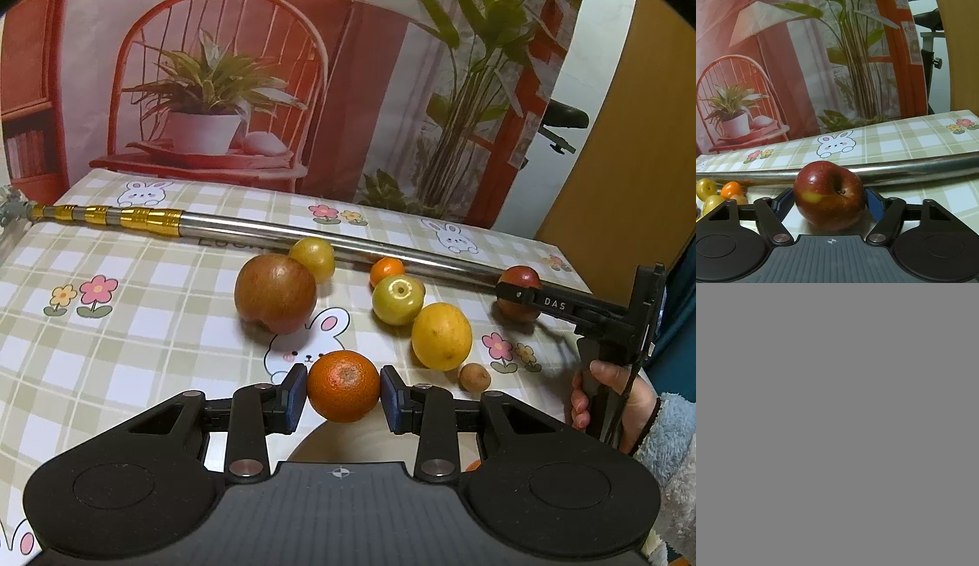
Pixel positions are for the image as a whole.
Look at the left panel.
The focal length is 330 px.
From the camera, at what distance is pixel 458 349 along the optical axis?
247 mm

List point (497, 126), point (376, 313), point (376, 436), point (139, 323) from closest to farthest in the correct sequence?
point (376, 436), point (139, 323), point (376, 313), point (497, 126)

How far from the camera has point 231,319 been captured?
265mm

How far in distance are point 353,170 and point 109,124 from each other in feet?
1.694

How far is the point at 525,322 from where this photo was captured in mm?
364

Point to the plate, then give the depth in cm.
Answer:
[348, 444], 19.9 cm

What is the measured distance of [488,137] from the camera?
0.605 m

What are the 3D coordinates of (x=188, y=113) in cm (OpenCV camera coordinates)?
(-28.1, -33.0, 48.2)

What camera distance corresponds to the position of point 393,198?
2.287 feet

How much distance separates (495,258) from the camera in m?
0.466

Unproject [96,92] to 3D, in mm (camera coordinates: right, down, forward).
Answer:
(-456, -376, 385)

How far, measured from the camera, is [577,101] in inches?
29.54

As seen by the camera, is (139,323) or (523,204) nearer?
(139,323)

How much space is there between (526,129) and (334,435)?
2.489ft

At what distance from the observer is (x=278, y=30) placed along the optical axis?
1.338 ft

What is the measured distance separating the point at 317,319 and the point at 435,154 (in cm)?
51.7

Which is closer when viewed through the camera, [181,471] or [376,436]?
[181,471]

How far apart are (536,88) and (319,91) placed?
0.488 meters
